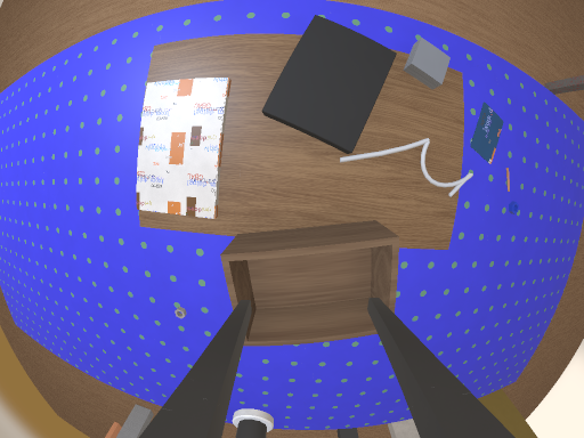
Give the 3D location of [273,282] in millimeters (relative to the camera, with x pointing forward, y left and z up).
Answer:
(313, 25, -85)

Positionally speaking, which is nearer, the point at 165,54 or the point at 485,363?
the point at 165,54

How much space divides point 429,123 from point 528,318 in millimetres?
554

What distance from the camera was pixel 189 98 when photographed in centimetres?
25.4

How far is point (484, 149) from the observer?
10.65 inches

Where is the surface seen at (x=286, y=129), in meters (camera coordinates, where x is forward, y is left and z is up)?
(0.274, 0.006, 0.108)

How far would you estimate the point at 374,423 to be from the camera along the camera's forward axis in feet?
1.317

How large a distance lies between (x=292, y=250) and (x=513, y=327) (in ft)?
1.910

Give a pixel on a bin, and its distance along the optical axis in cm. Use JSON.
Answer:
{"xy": [311, 281], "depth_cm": 31.1}

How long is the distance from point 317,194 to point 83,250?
418 millimetres

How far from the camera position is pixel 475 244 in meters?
0.303

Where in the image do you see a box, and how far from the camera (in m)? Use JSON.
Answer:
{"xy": [330, 83], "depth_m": 0.236}

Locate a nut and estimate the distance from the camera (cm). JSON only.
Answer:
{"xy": [181, 310], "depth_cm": 32.2}

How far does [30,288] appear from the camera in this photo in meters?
0.348

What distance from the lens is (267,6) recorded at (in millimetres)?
235

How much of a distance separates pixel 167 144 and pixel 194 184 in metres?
0.066

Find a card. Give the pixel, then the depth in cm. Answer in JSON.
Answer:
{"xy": [487, 134], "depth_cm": 26.5}

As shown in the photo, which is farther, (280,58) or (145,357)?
(145,357)

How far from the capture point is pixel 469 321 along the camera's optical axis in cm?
33.5

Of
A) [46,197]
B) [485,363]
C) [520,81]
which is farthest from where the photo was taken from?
[485,363]

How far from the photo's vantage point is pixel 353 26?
0.791ft

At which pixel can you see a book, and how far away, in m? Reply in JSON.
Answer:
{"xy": [181, 146], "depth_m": 0.268}

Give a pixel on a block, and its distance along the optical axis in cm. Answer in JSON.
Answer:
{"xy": [427, 64], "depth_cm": 22.6}
